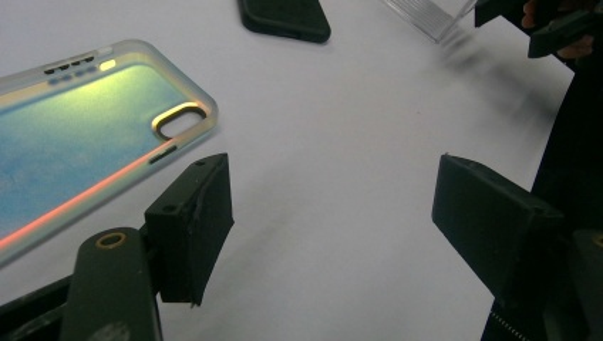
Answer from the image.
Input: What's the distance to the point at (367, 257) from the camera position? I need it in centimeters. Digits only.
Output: 17.0
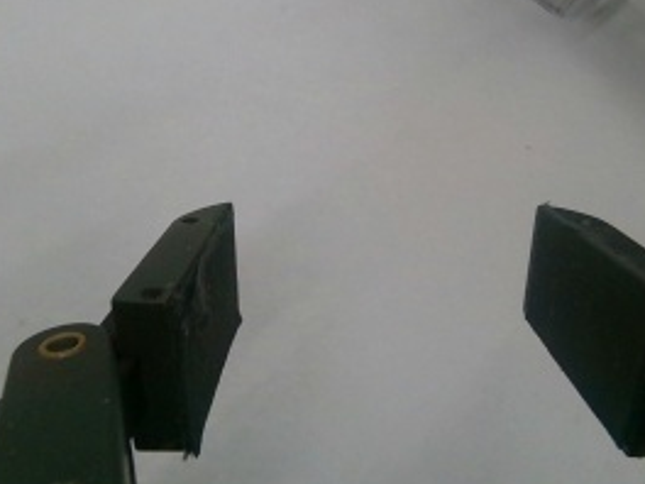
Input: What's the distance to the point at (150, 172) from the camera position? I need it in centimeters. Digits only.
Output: 19.1
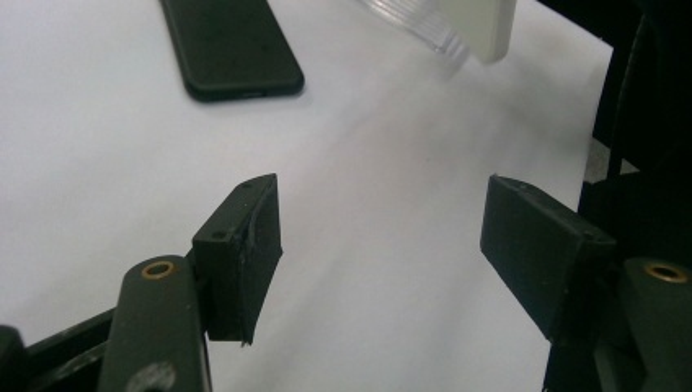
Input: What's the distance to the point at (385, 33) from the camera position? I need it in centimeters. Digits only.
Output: 31.3
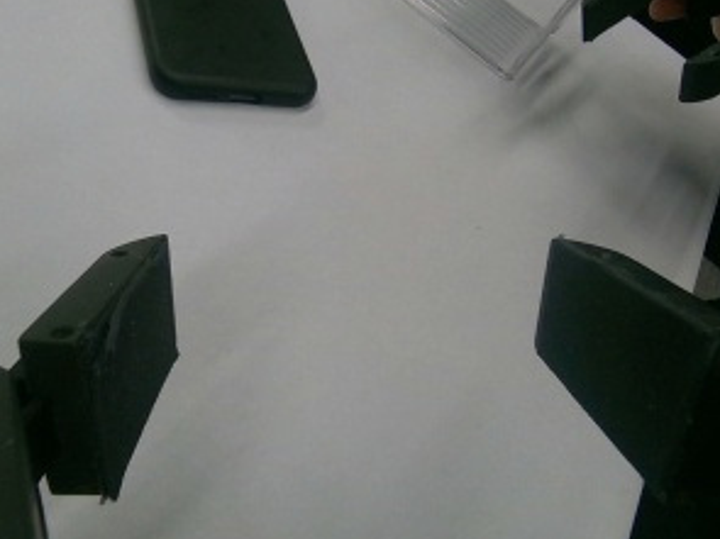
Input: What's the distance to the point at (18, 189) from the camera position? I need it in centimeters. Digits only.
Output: 16.5
